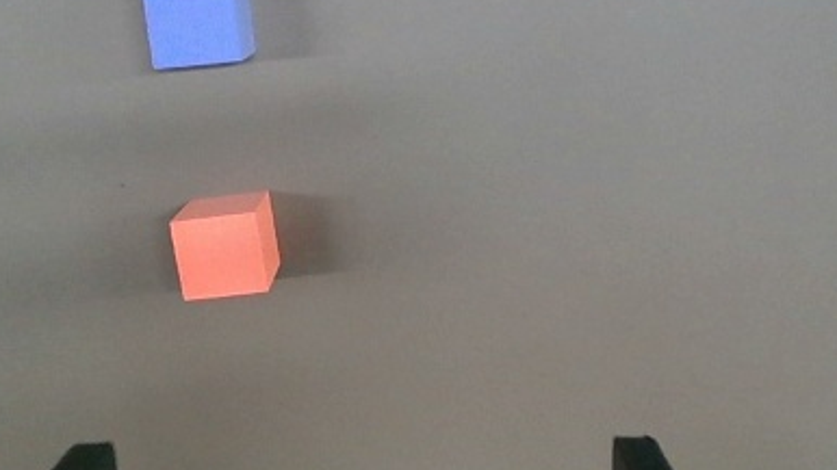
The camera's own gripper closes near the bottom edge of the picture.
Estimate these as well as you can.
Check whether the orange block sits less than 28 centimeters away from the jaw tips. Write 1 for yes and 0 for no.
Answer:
0
